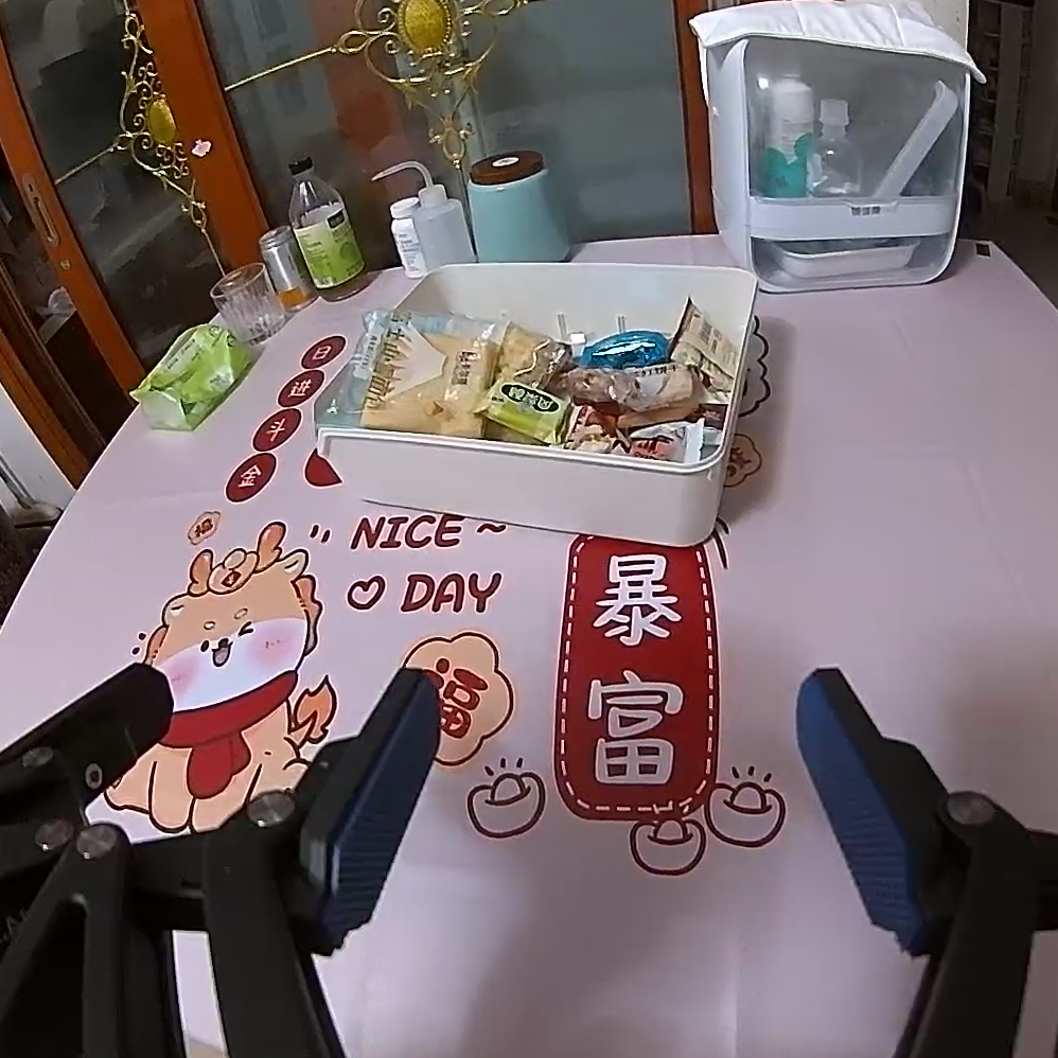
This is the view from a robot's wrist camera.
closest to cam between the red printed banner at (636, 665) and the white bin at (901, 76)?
The red printed banner.

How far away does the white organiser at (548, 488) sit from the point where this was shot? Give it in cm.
40.9 cm.

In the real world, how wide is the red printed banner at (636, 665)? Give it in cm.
9.3 cm.

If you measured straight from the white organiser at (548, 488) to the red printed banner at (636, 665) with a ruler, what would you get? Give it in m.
0.123 m.

